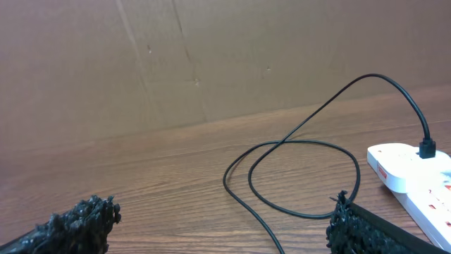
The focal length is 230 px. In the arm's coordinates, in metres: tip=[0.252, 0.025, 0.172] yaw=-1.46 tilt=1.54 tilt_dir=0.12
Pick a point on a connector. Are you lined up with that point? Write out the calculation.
Connector: at (428, 143)
Going straight down, the gripper lands: below the image
Error right in the image ~ 0.210 m
Error up in the image ~ 0.152 m
Image right, in the arm's axes = (cos(yaw), sin(yaw)) = (cos(-1.46), sin(-1.46)) = (0.111, -0.994)
Image up, in the arm's axes = (-sin(yaw), cos(yaw)) = (0.994, 0.111)
Move = error right * image right + error up * image up = 0.210 * (0.111, -0.994) + 0.152 * (0.994, 0.111) = (0.174, -0.192) m
Target = tip + move = (0.252, 0.025) + (0.174, -0.192) = (0.426, -0.167) m
Distance to move = sqrt(0.174**2 + (-0.192)**2) = 0.259 m
Lined up (within 0.02 m)? 0.259 >= 0.02, so no
